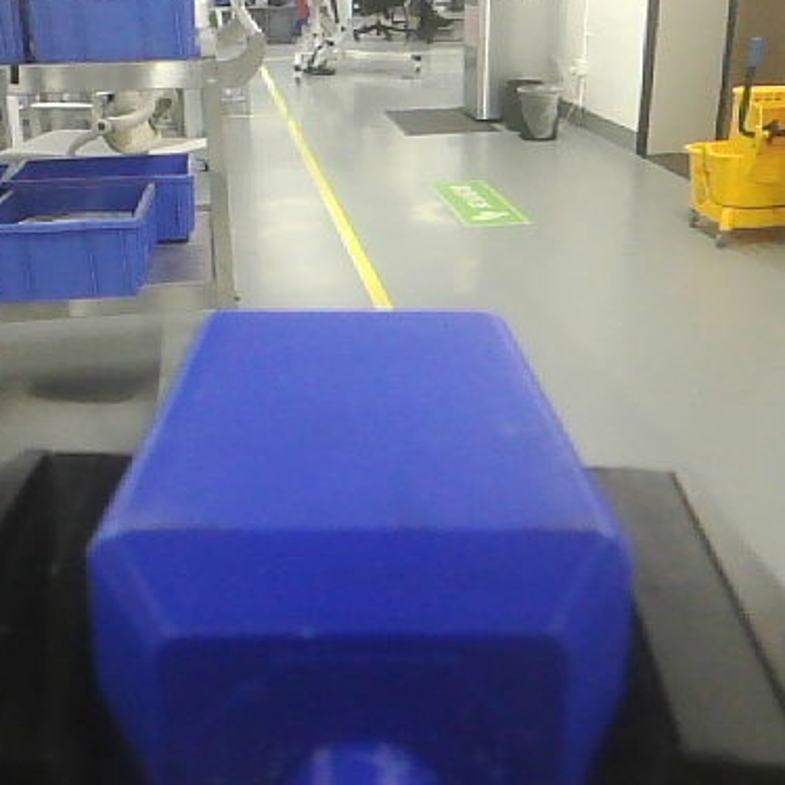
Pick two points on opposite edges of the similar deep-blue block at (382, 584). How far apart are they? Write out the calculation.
Actual size ≈ 4.2 cm
Edges: (91, 584), (631, 584)
Size in the image = 631 - 91 = 540 px
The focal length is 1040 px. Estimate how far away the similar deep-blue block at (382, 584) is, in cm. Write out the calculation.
Depth = focal length * actual size / size in the image = 1040 * 4.2 / 540 = 8.1 cm
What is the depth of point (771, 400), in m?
2.496
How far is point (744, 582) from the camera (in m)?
0.091
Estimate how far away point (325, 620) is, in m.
0.076
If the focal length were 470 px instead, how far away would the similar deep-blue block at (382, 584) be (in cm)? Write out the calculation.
Depth = focal length * actual size / size in the image = 470 * 4.2 / 540 = 3.7 cm
